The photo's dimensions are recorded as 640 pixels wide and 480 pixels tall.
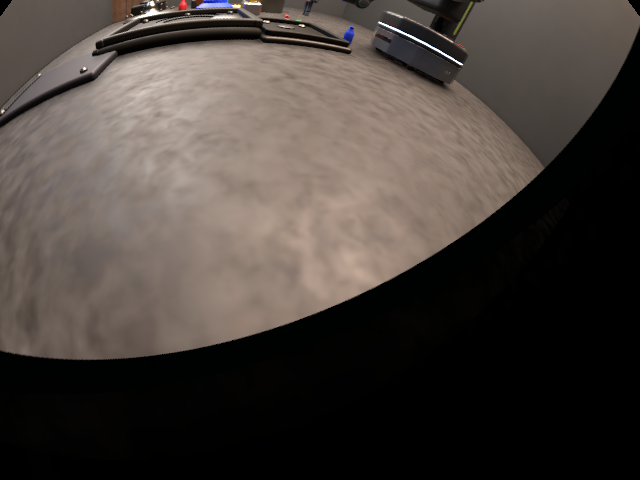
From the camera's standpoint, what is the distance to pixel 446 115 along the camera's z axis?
621 mm

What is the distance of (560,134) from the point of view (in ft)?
2.814

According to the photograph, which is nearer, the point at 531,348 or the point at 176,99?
the point at 531,348

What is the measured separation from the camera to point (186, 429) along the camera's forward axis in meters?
0.114

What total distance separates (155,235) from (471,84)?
223.1cm

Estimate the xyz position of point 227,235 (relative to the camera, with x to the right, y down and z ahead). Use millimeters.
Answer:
(-86, -4, 208)

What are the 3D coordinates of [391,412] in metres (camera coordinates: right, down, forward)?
(0.042, 0.101, 0.108)

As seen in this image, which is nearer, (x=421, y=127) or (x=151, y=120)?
(x=151, y=120)

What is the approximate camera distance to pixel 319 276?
212mm

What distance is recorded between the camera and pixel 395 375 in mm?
179

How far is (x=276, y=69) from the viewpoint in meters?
0.451

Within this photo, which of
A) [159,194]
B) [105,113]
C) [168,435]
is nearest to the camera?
[168,435]

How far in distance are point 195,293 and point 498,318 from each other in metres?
0.273

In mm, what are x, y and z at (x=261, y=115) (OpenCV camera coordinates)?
(-91, -194, 324)

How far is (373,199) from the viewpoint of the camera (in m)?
0.286

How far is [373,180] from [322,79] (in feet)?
1.159

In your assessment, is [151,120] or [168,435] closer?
[168,435]

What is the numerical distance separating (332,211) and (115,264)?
0.758 ft

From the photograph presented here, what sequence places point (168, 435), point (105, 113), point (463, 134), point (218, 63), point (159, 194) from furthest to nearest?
1. point (463, 134)
2. point (218, 63)
3. point (105, 113)
4. point (159, 194)
5. point (168, 435)

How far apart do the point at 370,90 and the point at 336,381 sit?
62.2 centimetres

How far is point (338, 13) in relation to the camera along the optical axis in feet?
7.558

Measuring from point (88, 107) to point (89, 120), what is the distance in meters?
0.074

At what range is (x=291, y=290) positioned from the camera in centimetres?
19.8
